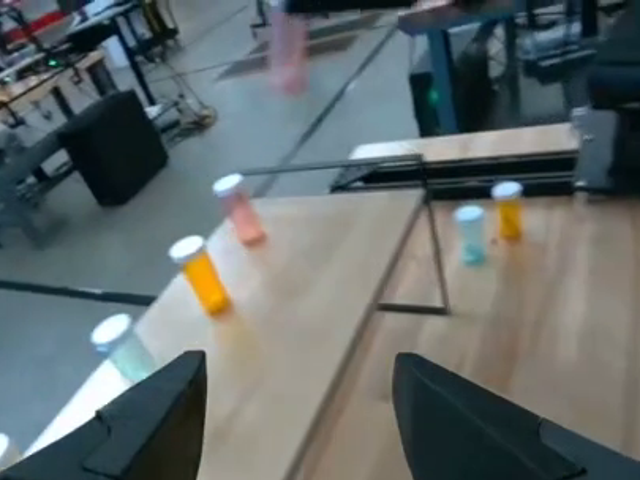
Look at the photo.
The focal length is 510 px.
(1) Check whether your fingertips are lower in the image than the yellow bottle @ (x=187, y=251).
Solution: yes
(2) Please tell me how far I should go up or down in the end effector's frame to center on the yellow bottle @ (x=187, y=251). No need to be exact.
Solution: 47 mm down
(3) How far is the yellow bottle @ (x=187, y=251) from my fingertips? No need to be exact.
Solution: 276 mm
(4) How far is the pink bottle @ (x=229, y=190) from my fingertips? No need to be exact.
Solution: 350 mm
